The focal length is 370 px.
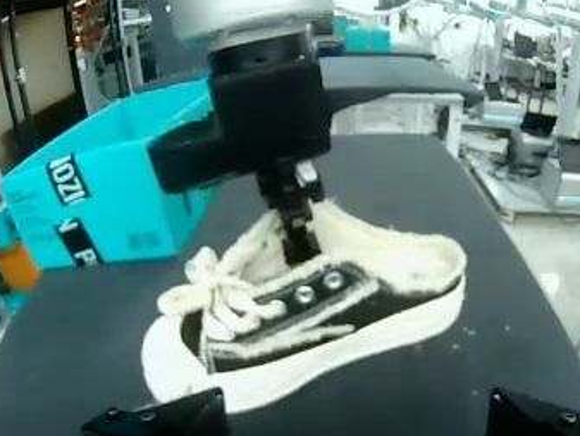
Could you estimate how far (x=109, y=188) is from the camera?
0.40 meters

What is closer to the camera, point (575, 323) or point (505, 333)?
point (505, 333)

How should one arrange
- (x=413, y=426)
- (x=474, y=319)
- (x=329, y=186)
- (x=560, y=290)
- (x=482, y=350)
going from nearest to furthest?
(x=413, y=426)
(x=482, y=350)
(x=474, y=319)
(x=329, y=186)
(x=560, y=290)

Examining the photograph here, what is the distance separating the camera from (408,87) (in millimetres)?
1264

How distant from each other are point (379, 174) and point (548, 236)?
57.19 inches

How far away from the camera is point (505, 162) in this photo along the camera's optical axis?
6.844ft

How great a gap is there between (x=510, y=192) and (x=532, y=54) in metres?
2.15

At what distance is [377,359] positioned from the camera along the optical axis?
0.28m

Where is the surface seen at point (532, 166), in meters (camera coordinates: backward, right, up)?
(-1.895, 1.481, 0.374)

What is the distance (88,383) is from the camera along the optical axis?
0.29 m

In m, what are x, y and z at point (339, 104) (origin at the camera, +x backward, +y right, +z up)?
(-1.324, 0.175, 0.432)

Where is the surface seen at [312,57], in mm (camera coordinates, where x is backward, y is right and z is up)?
(-197, 10, 93)

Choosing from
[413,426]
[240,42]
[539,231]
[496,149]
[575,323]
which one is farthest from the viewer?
[496,149]

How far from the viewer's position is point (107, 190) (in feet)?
1.32

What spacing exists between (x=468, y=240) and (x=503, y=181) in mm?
1808

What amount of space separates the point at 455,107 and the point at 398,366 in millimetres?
1267

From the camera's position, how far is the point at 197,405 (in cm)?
8.7

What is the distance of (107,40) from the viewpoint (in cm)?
309.9

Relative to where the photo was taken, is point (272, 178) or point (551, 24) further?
point (551, 24)

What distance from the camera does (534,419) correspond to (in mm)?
61

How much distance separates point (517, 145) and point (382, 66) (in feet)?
3.29

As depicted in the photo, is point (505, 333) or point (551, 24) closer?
point (505, 333)

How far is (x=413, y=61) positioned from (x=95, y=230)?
2.11 metres
